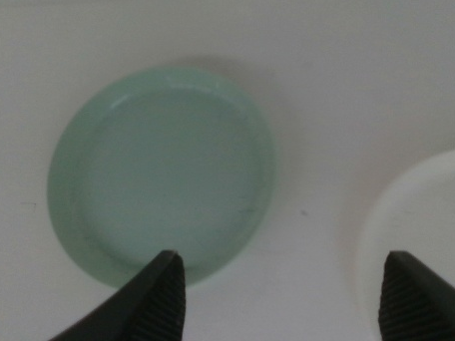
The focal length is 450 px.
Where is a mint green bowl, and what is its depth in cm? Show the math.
Pixel: (163, 170)
Edge pixels: (48, 182), (273, 170)
Size in the image = sqrt((273 - 48)^2 + (182 - 170)^2) = 225 px
Actual size: about 18.8 cm
Depth = focal length * actual size / size in the image = 450 * 18.8 / 225 = 37.6 cm
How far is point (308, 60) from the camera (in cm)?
38.6
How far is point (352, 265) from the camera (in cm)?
32.6
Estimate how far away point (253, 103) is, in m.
0.380
